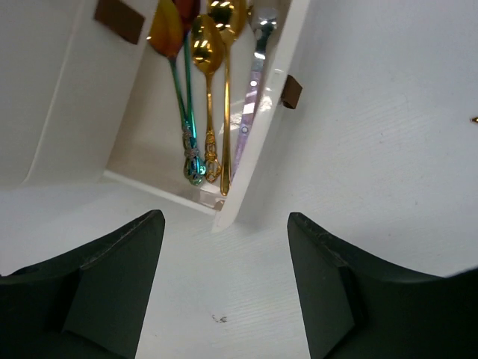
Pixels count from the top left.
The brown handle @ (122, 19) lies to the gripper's left.
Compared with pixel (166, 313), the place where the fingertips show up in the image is higher.
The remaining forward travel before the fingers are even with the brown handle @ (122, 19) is 13.2 cm.
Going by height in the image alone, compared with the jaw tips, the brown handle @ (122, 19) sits higher.
